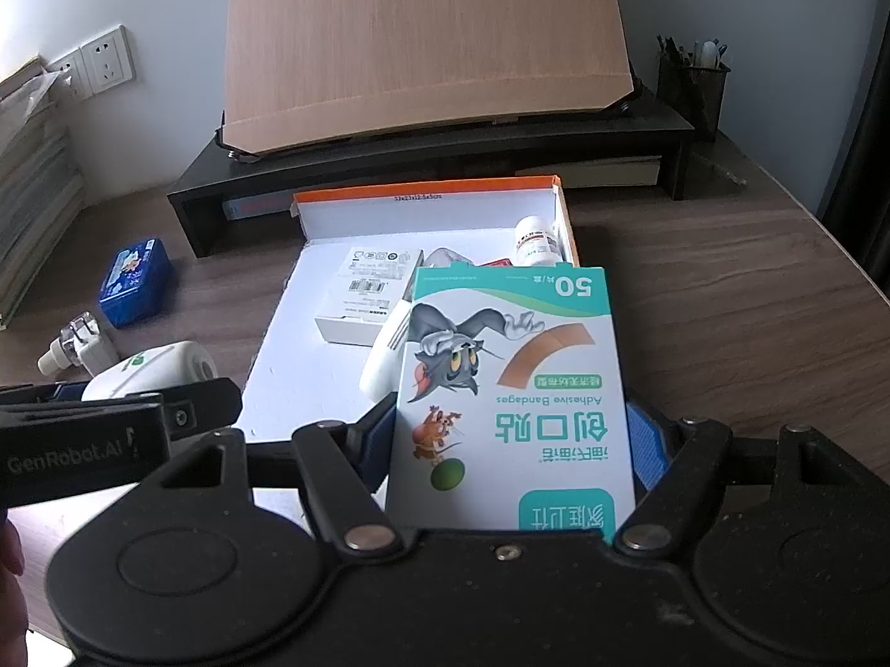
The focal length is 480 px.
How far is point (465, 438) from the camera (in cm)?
11.9
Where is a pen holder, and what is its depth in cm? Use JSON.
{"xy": [694, 91], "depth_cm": 50.6}
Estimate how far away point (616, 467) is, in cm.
11.3
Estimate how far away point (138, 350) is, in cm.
31.2
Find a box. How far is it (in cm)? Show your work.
Location: (510, 422)
Edges: (399, 389), (624, 405)
Span in pixels = √((624 - 399)² + (405 - 389)²) = 226 px
True span ≈ 6.3 cm
Distance from the camera = focal length × true span / span in pixels = 480 × 6.3 / 226 = 13.4 cm
